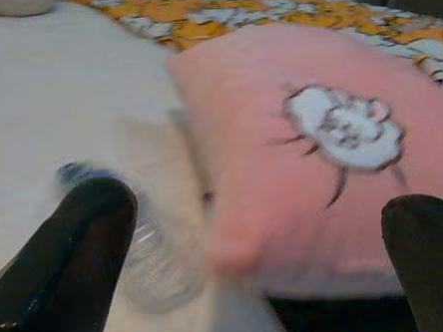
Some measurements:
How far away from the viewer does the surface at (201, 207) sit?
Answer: 38.5 cm
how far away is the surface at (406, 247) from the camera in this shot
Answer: 9.3 cm
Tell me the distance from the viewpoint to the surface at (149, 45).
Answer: 81.9 cm
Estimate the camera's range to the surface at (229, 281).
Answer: 21.1 cm
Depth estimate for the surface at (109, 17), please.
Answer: 96.6 cm
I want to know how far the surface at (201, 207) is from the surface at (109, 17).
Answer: 74.3 cm
